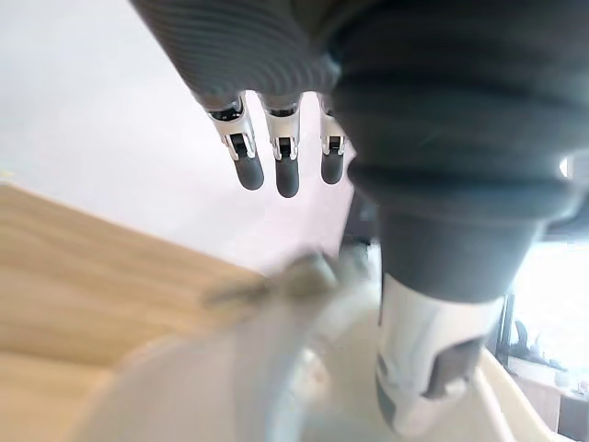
Q1. What is the Euclidean distance between point (20, 190) and point (248, 267), in cm? No need to be exact. Write numbers in words.
A1. Thirteen centimetres.

Q2. What is the Euclidean distance between point (421, 323) and point (270, 267), in cm? No need to be exact. Write numbers in words.
A2. Seventeen centimetres.

Q3. What is the Euclidean distance between point (121, 366) and point (212, 116), in cm? No need to be exact. Write numbers in words.
A3. Twelve centimetres.

Q4. When you look at this picture and think about how far things are from the camera, which would you say is nearer, point (212, 116) or point (248, 267)?
A4. Point (212, 116).

